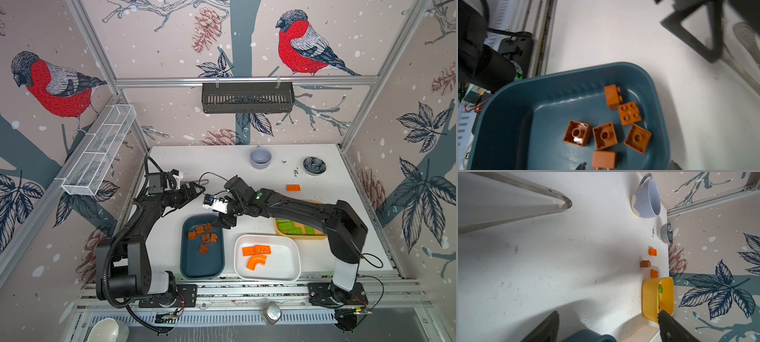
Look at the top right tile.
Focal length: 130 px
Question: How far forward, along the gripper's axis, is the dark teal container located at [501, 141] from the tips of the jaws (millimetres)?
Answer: 87 millimetres.

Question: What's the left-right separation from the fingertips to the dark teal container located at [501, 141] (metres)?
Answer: Left: 0.188 metres.

